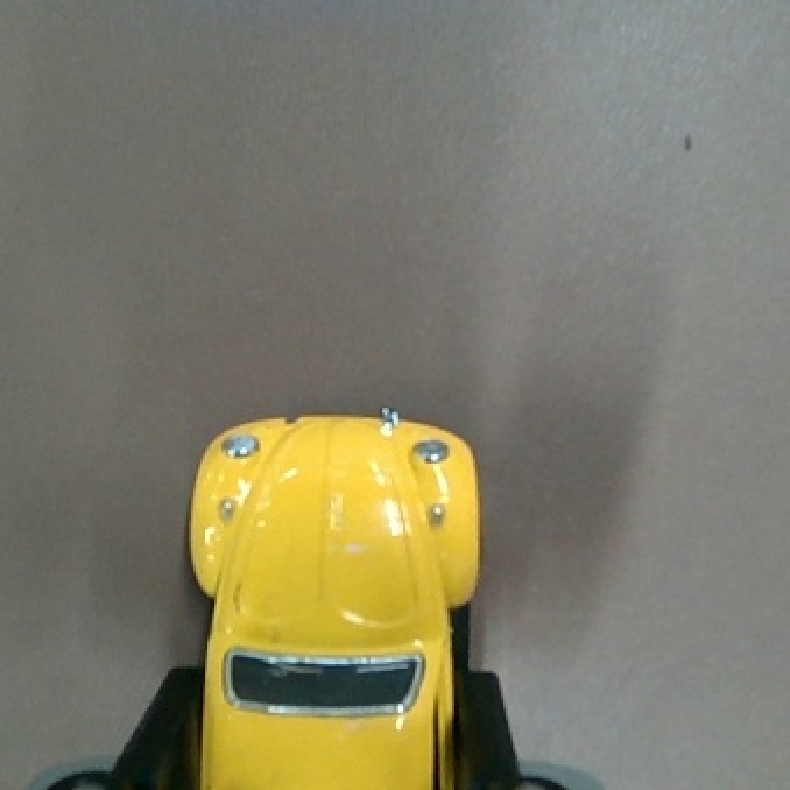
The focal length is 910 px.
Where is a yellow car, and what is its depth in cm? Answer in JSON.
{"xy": [332, 523], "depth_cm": 13.2}
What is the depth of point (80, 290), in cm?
15.7
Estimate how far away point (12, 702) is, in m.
0.161
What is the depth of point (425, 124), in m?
0.155
